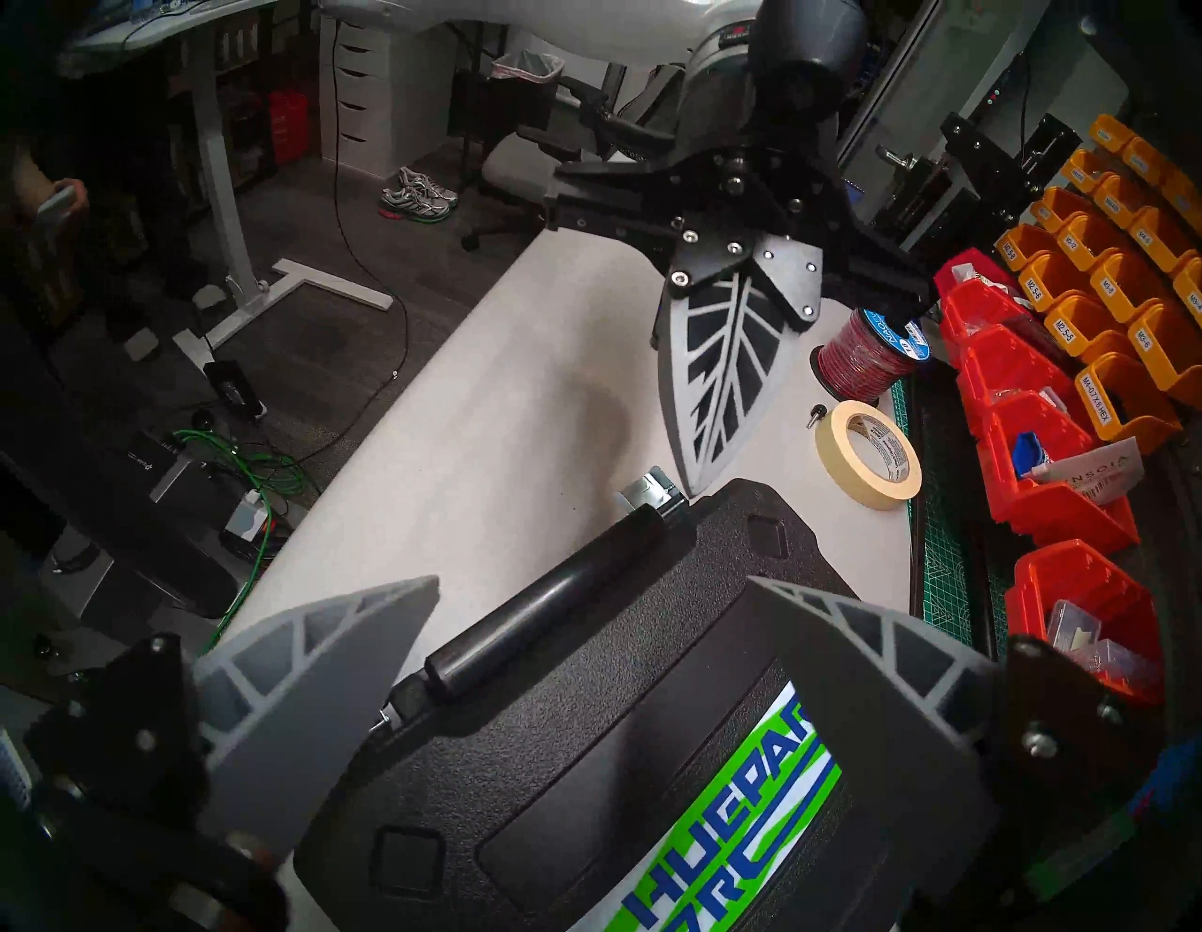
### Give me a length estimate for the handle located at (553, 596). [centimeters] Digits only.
11.5

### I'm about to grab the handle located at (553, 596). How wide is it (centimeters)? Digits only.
1.9

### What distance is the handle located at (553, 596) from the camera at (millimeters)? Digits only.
174

